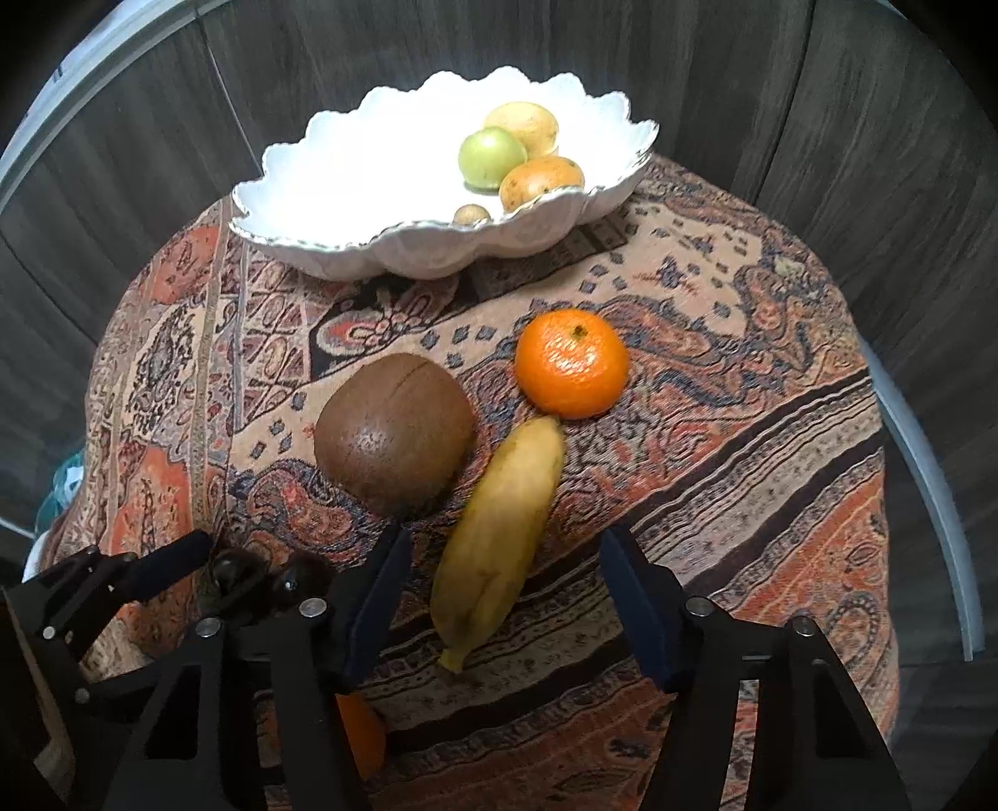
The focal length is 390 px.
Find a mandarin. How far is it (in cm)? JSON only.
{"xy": [571, 362], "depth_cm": 14.1}
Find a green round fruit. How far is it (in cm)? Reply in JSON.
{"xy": [490, 156], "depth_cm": 20.6}
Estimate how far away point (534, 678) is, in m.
0.122
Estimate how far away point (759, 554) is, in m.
0.133
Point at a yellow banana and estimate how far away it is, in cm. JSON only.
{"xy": [499, 537], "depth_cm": 12.4}
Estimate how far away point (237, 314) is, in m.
0.213
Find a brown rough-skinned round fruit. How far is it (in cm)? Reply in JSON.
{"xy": [393, 437], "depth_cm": 12.1}
